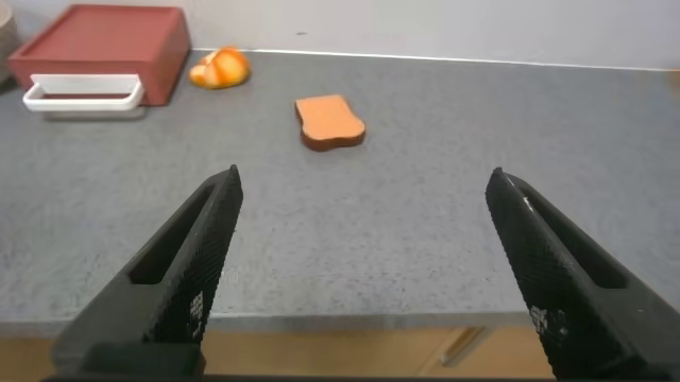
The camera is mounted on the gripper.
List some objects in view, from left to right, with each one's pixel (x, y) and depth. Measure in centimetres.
1. red box: [152, 44], 54.9 cm
2. orange toy bread roll: [225, 67], 58.6 cm
3. toy bread slice: [328, 122], 52.1 cm

